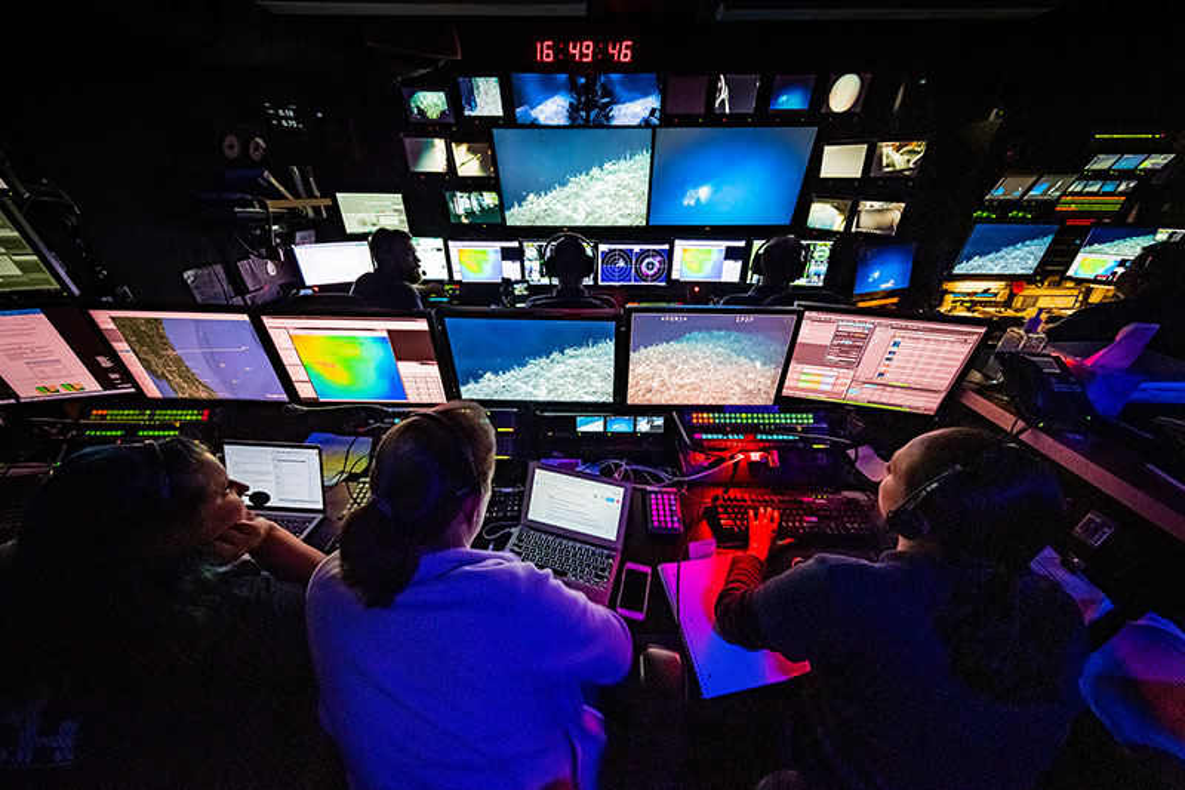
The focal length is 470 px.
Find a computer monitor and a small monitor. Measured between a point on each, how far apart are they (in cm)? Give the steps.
Computer monitor: at (191, 354), depth ≈ 126.6 cm
Small monitor: at (880, 359), depth ≈ 125.1 cm
Difference across the image ≈ 186.5 cm
Depth difference = 126.6 - 125.1 = 1.5 cm
Straight-line distance = √(difference across the image² + depth difference²) = √(186.5² + 1.5²) = 186.5 cm
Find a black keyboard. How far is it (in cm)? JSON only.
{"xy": [797, 516], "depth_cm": 115.5}
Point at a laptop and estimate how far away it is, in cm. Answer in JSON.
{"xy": [573, 528], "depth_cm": 113.4}
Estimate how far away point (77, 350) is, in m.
1.276
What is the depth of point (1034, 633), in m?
0.721
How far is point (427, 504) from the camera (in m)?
0.740
